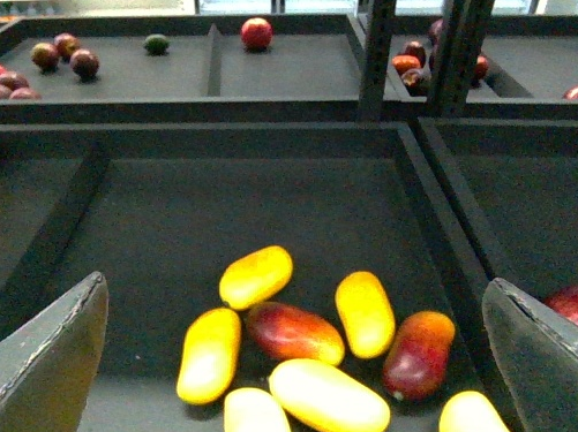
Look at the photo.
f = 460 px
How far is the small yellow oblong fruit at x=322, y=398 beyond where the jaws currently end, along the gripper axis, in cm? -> 21.2 cm.
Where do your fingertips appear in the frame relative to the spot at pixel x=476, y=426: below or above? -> Above.
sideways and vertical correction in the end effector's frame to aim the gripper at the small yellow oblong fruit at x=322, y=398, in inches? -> 2.2 in to the right, then 13.2 in down.
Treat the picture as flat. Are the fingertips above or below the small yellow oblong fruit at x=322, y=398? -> Above.
